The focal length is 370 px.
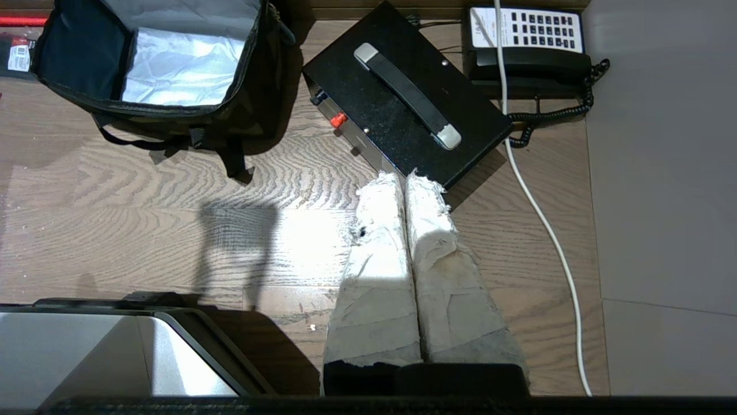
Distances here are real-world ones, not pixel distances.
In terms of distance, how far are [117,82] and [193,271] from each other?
379mm

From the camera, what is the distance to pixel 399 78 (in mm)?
523

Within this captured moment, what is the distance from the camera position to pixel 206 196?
662 mm

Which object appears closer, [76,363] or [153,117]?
[76,363]

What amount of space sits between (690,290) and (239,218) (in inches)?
26.70

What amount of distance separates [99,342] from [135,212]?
0.357m

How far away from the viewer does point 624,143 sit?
0.580m

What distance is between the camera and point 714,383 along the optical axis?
447 millimetres

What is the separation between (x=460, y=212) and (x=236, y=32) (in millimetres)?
518

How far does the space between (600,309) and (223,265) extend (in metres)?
0.659

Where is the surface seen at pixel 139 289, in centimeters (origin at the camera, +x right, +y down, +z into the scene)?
(-39.7, 13.8, 63.4)

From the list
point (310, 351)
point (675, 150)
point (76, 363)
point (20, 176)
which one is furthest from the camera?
point (20, 176)

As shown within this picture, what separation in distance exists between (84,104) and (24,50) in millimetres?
365

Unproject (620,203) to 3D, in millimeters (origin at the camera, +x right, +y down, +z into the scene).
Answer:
(404, -10, 591)

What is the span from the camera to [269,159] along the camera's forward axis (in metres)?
0.674

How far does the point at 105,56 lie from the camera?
25.15 inches

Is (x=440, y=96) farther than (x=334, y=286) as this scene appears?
No

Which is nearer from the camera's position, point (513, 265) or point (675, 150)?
point (675, 150)

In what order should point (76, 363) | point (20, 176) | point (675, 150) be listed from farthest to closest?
point (20, 176) → point (675, 150) → point (76, 363)

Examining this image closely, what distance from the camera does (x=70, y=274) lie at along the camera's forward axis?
640 millimetres

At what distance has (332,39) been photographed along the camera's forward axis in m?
0.710

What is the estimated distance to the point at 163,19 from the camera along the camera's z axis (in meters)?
0.663

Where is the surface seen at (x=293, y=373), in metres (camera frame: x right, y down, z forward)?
(-0.126, 0.271, 0.610)
